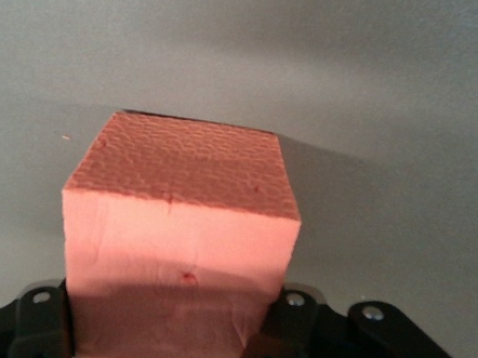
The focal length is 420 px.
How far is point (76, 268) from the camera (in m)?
0.112
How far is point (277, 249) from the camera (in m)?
0.107
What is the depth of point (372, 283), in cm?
16.8
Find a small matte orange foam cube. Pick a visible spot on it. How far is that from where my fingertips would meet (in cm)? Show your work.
Where the fingertips would meet: at (179, 276), depth ≈ 16.4 cm
Small matte orange foam cube: at (182, 216), depth ≈ 10.5 cm
Forward = object depth - fingertip depth = 10.5 - 16.4 = -5.9 cm
Right of the fingertips ≈ 0.4 cm
Down from the fingertips ≈ -3.7 cm
Straight-line distance = √(forward² + right² + down²) = √((-5.9)² + 0.4² + (-3.7)²) = 7.0 cm
